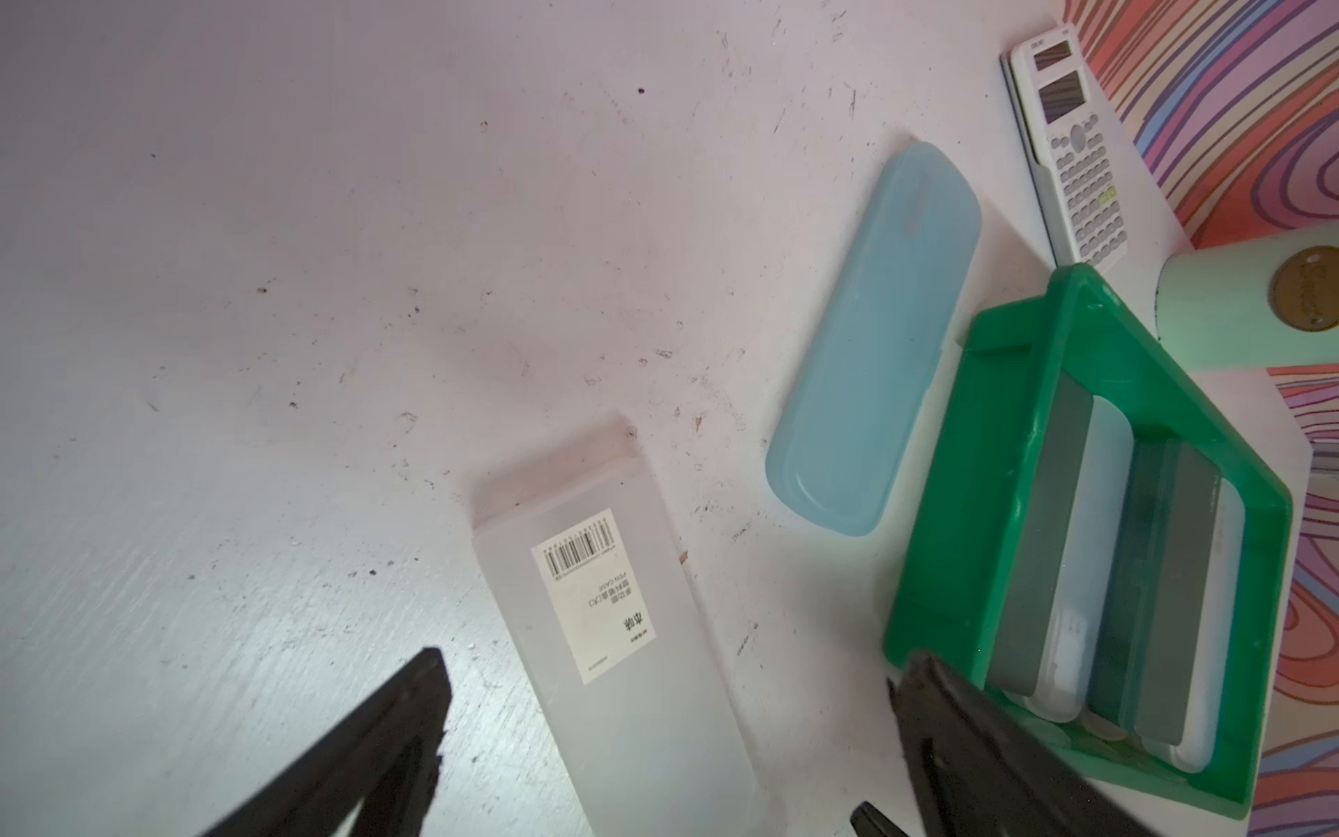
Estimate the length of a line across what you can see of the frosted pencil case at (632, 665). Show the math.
Real span ≈ 8.0 cm
Endpoints: (539, 702), (707, 637)
Span in pixels = √((707 − 539)² + (702 − 637)²) = 180 px
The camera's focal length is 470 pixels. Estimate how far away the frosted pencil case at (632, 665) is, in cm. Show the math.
Distance = focal length × real span ÷ span in pixels = 470 × 8.0 ÷ 180 = 20.9 cm
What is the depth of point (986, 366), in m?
0.289
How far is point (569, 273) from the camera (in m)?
0.202
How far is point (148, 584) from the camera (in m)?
0.147
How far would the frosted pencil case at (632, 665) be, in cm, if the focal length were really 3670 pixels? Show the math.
Distance = focal length × real span ÷ span in pixels = 3670 × 8.0 ÷ 180 = 163.1 cm
